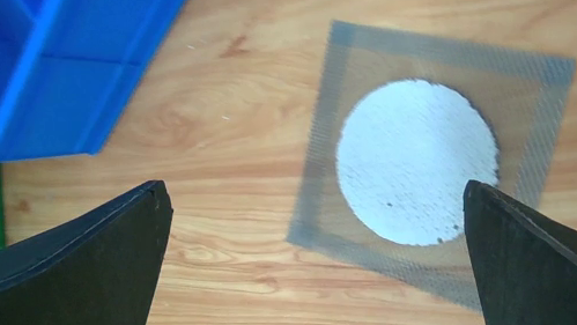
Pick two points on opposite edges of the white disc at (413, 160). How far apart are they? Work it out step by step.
Actual size ~ 8.4 cm
Edge pixels: (368, 226), (460, 95)
Size in pixels = sqrt((460 - 368)**2 + (226 - 95)**2) = 160 px
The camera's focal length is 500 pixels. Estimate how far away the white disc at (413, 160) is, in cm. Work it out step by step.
Distance from the camera = focal length * actual size / size in pixels = 500 * 8.4 / 160 = 26.2 cm
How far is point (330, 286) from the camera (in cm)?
28.1
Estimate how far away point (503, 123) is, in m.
0.23
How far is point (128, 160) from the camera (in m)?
0.36
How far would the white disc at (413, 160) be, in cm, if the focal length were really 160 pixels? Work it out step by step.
Distance from the camera = focal length * actual size / size in pixels = 160 * 8.4 / 160 = 8.4 cm
